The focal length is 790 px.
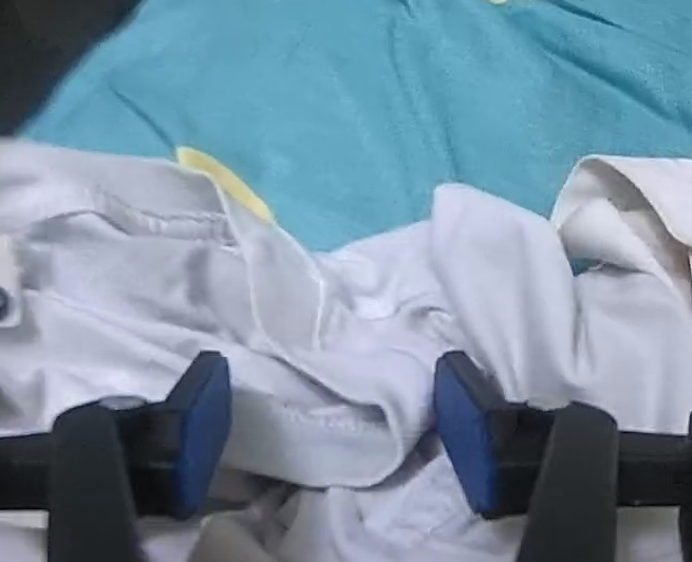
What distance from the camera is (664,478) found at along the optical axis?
8.7 centimetres

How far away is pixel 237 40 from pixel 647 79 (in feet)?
0.559

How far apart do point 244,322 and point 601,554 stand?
11.3 centimetres

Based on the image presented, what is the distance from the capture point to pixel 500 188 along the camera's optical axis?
0.809ft

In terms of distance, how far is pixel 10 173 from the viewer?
0.578ft

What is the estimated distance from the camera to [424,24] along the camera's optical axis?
0.301 metres

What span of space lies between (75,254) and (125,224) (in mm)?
14

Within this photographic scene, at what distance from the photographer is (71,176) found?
180 mm

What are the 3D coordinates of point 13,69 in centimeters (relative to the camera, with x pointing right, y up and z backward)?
(-47.3, 29.2, -102.4)

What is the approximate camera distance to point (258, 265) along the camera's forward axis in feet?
0.576

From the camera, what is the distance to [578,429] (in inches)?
3.58

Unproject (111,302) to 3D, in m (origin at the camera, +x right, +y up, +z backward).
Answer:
(-0.051, -0.005, -0.169)

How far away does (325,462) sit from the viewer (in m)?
0.149

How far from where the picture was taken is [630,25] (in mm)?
276

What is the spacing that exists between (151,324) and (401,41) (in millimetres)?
181

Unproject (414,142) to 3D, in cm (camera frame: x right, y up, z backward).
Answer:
(2.3, 4.7, -26.5)

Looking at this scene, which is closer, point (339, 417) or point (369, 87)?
point (339, 417)

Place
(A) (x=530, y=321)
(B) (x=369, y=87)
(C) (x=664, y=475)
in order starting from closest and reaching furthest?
(C) (x=664, y=475) → (A) (x=530, y=321) → (B) (x=369, y=87)

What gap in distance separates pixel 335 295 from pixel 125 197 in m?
0.056

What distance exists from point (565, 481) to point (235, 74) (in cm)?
26.3

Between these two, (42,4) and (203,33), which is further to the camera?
(42,4)

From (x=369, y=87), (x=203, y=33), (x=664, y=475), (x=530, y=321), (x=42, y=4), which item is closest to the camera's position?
(x=664, y=475)
